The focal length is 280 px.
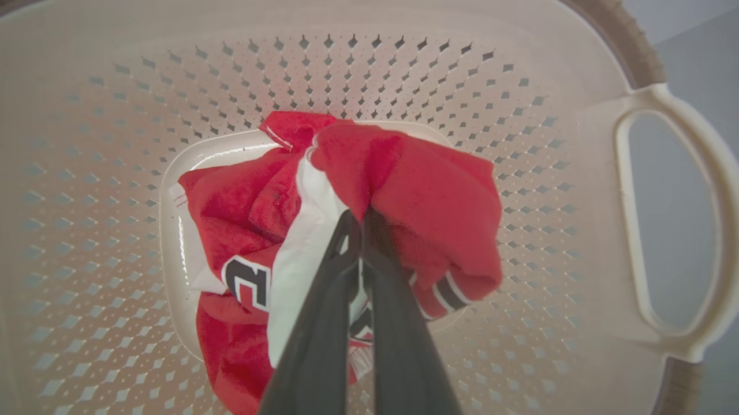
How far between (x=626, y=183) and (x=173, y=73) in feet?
0.78

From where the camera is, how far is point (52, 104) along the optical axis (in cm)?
11.9

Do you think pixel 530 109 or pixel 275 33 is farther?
pixel 530 109

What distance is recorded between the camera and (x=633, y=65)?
122 millimetres

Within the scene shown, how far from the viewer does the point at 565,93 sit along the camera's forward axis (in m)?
0.15

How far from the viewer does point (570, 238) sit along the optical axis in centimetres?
17.1

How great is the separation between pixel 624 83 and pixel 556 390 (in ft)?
0.56

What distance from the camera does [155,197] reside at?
0.20m

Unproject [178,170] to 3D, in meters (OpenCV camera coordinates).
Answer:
(-0.143, -0.022, 0.212)

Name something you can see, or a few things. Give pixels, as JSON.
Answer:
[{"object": "basket", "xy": [346, 69]}, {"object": "clothes", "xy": [426, 191]}]

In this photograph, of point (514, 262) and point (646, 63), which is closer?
point (646, 63)

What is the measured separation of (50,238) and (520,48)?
254 millimetres

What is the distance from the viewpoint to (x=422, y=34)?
140 mm

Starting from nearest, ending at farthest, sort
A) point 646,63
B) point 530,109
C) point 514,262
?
1. point 646,63
2. point 530,109
3. point 514,262

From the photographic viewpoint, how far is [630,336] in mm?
137

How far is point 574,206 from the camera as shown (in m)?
0.17

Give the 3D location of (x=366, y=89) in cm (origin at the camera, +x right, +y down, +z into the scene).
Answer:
(0.0, -7.3, 18.6)

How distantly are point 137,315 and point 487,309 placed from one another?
261mm
